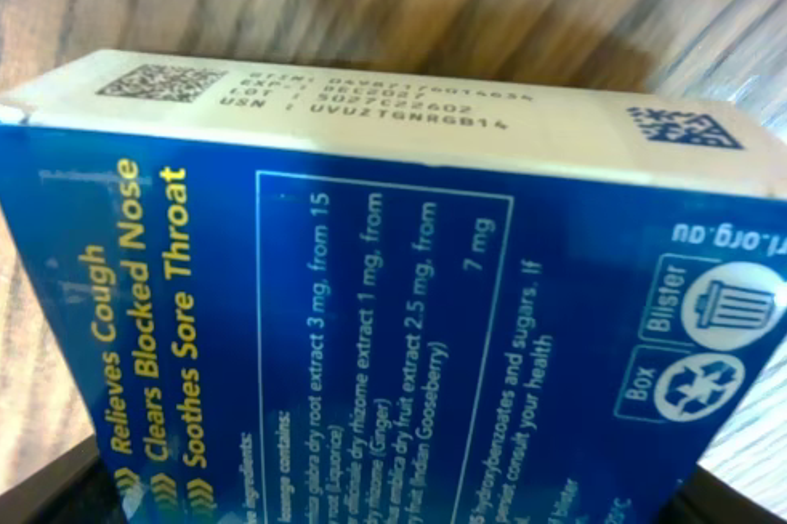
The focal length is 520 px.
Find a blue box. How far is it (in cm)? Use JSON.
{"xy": [425, 294], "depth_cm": 5.2}
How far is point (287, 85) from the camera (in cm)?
6.1
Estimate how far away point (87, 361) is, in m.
0.060
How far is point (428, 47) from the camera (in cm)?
7.2
